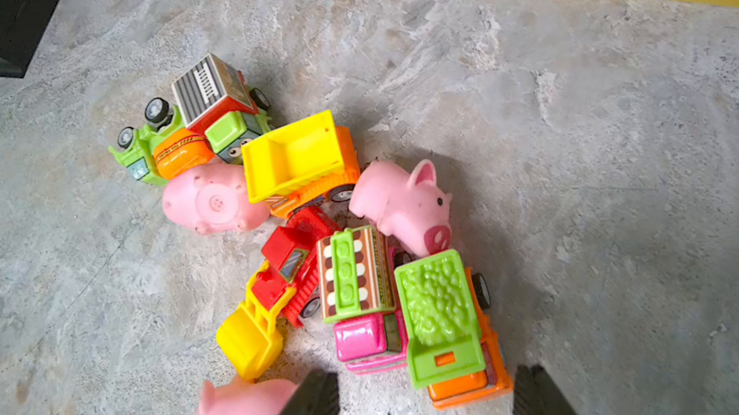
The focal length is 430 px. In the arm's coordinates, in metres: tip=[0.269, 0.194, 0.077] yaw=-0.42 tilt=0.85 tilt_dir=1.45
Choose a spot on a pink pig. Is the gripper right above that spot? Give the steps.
Pink pig: pixel (400, 201)
Spot straight below the gripper: (462, 365)
Gap right in the picture ≈ -0.022 m
Gap up in the picture ≈ 0.050 m
Picture right, in the arm's axes = (cos(yaw), sin(yaw)) = (cos(-0.42), sin(-0.42)) = (0.913, -0.408)
Picture up, in the arm's axes = (-sin(yaw), cos(yaw)) = (0.408, 0.913)
Move = gap right · picture right + gap up · picture up = -0.022 · (0.913, -0.408) + 0.050 · (0.408, 0.913) = (0.000, 0.055) m
Goal = tip + move = (0.269, 0.194) + (0.000, 0.055) = (0.269, 0.249) m
Length of the move = √(0.000² + 0.055²) = 0.055 m
Lined up (within 0.02 m)? 0.055 ≥ 0.02, so no
